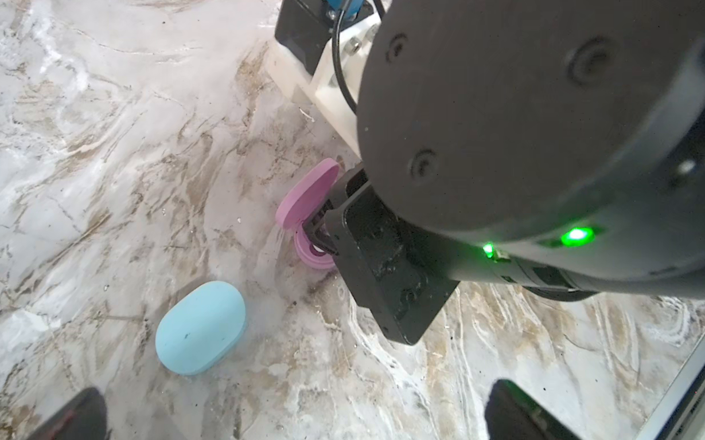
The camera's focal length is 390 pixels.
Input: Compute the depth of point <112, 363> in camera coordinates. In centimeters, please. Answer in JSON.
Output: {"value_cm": 23.7}
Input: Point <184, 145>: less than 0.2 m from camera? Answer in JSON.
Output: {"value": false}
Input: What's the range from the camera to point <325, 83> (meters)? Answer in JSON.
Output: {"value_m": 0.167}
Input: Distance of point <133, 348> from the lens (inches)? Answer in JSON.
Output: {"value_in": 9.6}
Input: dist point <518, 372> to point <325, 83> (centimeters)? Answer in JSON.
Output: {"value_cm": 22.3}
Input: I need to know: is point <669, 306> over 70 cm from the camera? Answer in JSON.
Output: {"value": false}
